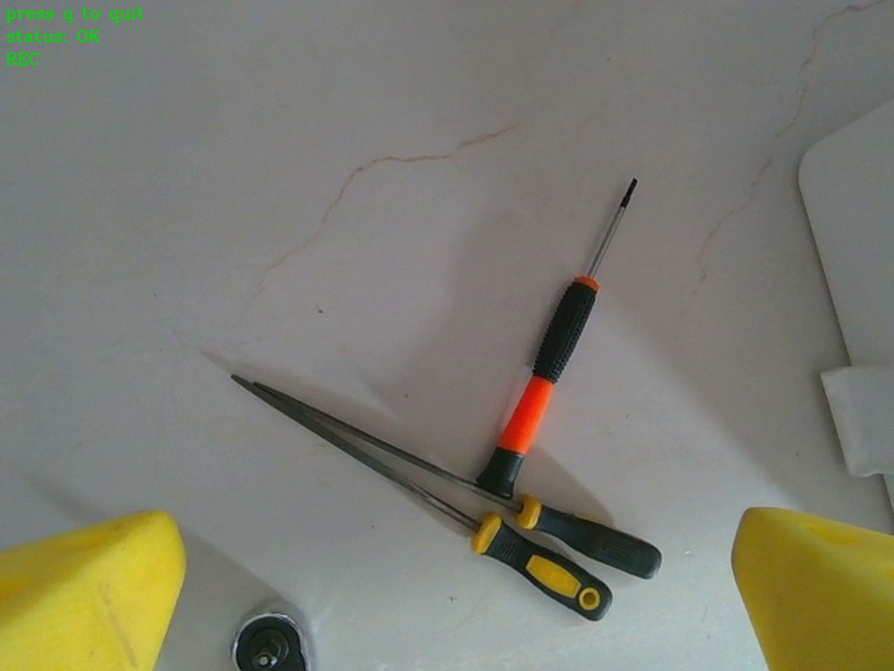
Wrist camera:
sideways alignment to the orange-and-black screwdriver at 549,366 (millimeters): right 38
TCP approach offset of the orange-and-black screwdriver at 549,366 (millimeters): 123
